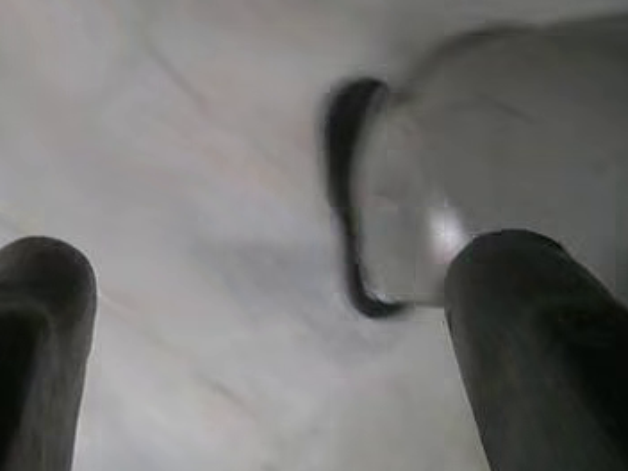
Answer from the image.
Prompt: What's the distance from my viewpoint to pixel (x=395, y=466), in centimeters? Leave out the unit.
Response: 62.5

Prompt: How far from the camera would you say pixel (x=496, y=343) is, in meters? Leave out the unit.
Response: 0.089

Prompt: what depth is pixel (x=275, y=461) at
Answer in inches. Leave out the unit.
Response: 24.4

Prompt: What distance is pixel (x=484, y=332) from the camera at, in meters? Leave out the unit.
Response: 0.093

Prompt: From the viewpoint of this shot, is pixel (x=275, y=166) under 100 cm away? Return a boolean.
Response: true

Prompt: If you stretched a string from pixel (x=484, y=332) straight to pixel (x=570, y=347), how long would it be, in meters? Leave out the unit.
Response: 0.019

